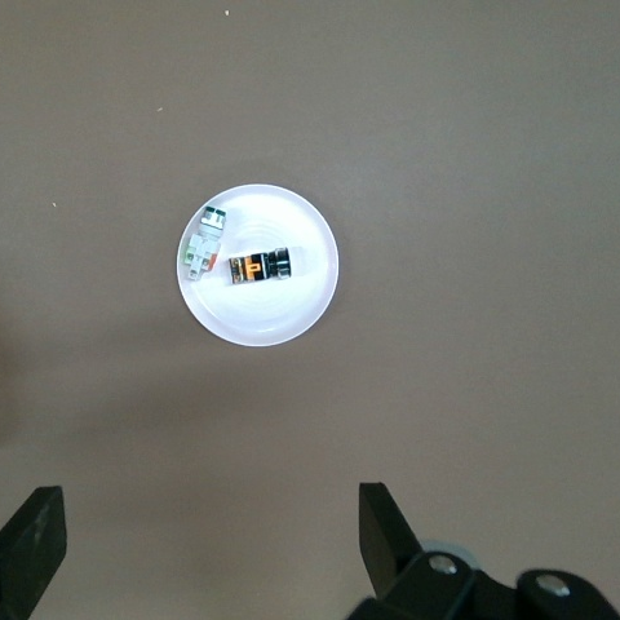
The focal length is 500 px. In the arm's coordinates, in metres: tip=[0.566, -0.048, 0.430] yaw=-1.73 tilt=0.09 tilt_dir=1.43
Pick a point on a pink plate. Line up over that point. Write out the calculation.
Pink plate: pixel (261, 323)
Spot straight below the gripper: (264, 319)
Offset right in the image ~ -0.003 m
Offset up in the image ~ -0.005 m
Image right, in the arm's axes = (cos(yaw), sin(yaw)) = (cos(-1.73), sin(-1.73)) = (-0.159, -0.987)
Image up, in the arm's axes = (-sin(yaw), cos(yaw)) = (0.987, -0.159)
Move = offset right * image right + offset up * image up = -0.003 * (-0.159, -0.987) + (-0.005) * (0.987, -0.159) = (-0.004, 0.004) m
Goal = tip + move = (0.566, -0.048) + (-0.004, 0.004) = (0.562, -0.044) m
Length of the move = sqrt((-0.004)**2 + 0.004**2) = 0.006 m
Lined up to begin with (within 0.02 m)? 0.006 < 0.02, so yes
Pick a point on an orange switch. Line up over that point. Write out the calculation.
Orange switch: pixel (261, 266)
Spot straight below the gripper: (264, 319)
Offset right in the image ~ -0.001 m
Offset up in the image ~ 0.063 m
Image right, in the arm's axes = (cos(yaw), sin(yaw)) = (cos(-1.73), sin(-1.73)) = (-0.159, -0.987)
Image up, in the arm's axes = (-sin(yaw), cos(yaw)) = (0.987, -0.159)
Move = offset right * image right + offset up * image up = -0.001 * (-0.159, -0.987) + 0.063 * (0.987, -0.159) = (0.062, -0.009) m
Goal = tip + move = (0.566, -0.048) + (0.062, -0.009) = (0.628, -0.057) m
Length of the move = sqrt(0.062**2 + (-0.009)**2) = 0.063 m
Lined up to begin with (within 0.02 m)? 0.063 >= 0.02, so no
